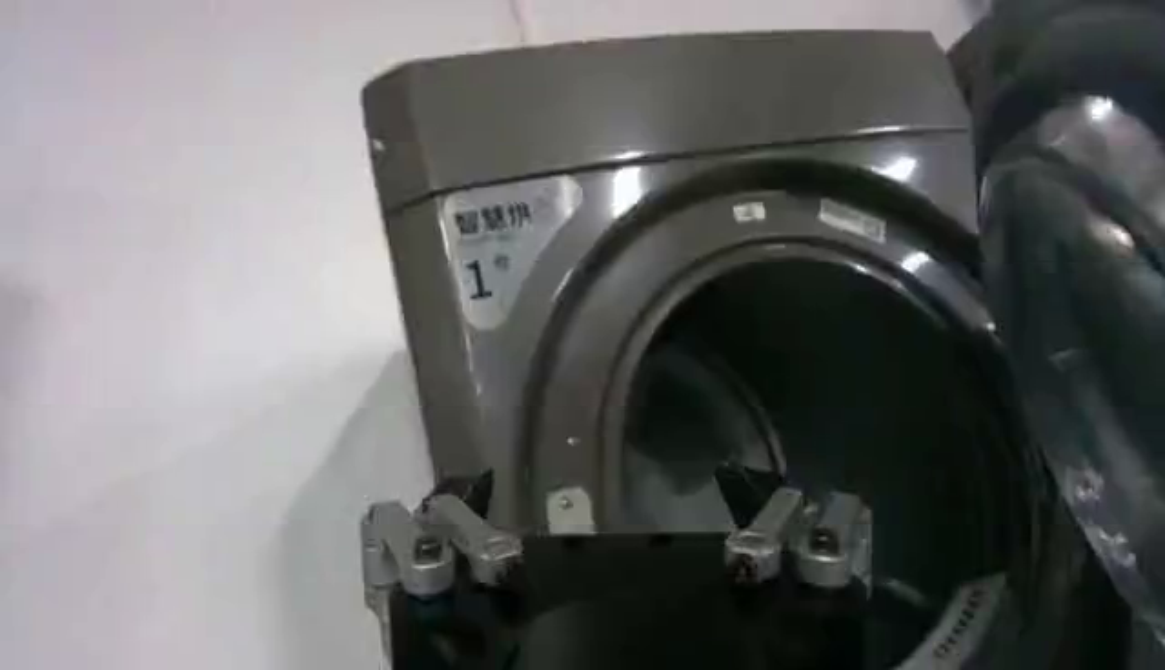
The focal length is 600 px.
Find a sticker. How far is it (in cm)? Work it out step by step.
Position in the image: (840, 215)
Edges: (820, 209), (884, 231)
Apparent size = √((884 - 820)² + (231 - 209)²) = 68 px
Actual size ≈ 6.9 cm
Depth = focal length × actual size / apparent size = 600 × 6.9 / 68 = 60.9 cm
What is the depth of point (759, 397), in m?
0.650
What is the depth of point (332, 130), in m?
1.343
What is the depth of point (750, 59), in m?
0.629
